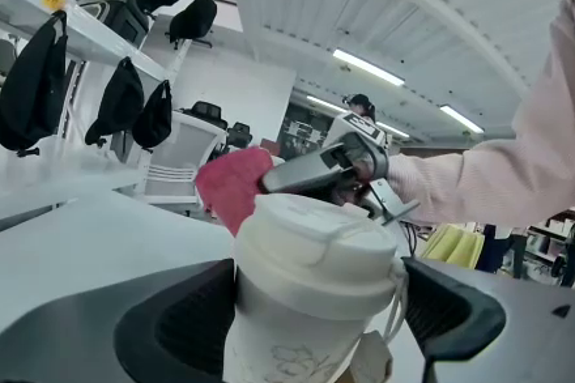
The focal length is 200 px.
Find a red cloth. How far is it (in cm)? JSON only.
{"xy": [228, 182], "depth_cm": 15.7}
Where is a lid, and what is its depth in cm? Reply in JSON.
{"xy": [318, 256], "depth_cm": 7.6}
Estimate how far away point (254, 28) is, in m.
2.95
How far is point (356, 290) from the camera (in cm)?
7.6
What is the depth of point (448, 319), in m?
0.06
